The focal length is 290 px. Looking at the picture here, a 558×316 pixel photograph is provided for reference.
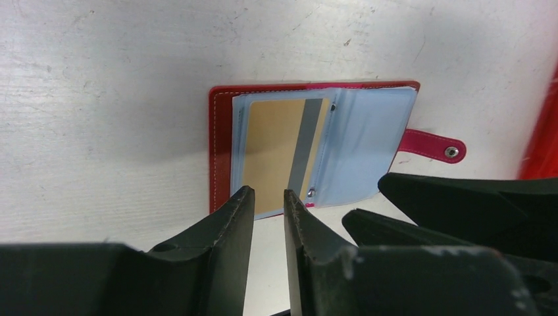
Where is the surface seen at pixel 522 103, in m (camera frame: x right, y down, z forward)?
(0.264, -0.062, 0.302)

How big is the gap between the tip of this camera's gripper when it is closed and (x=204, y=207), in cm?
6.4

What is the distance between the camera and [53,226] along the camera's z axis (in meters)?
0.155

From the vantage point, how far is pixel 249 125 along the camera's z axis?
0.170 meters

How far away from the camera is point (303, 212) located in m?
0.107

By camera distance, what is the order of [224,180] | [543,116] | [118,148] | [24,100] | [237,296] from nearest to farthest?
[237,296]
[24,100]
[118,148]
[224,180]
[543,116]

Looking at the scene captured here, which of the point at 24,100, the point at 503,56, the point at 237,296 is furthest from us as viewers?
the point at 503,56

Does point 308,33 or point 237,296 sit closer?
point 237,296

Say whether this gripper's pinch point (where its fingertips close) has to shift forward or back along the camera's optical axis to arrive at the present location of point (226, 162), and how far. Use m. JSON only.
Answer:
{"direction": "forward", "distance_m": 0.029}

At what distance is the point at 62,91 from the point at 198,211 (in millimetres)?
103

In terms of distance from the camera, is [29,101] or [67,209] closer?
[29,101]

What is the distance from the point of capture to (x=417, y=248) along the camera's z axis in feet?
0.105

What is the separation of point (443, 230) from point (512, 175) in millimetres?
322

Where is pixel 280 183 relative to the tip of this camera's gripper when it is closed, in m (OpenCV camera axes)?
(0.007, -0.002, 0.053)

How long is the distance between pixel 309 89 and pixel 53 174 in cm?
14.6

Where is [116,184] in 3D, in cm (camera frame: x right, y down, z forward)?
(-9.0, 1.2, 15.8)

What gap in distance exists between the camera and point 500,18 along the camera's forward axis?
0.712ft

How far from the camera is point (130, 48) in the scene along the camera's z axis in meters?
0.126

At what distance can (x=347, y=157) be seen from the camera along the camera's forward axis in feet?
0.706

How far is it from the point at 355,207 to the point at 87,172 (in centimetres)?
21.5

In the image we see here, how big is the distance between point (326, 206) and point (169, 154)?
14.3 cm

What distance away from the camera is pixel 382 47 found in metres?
0.185

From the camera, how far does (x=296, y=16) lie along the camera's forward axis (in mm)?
150

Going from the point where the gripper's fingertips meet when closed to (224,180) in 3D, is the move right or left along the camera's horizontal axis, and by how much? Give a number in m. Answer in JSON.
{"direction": "left", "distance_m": 0.030}

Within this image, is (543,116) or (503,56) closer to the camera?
(503,56)

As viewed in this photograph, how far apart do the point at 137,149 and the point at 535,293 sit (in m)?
0.178

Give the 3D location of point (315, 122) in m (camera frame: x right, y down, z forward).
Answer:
(0.025, -0.025, 0.185)
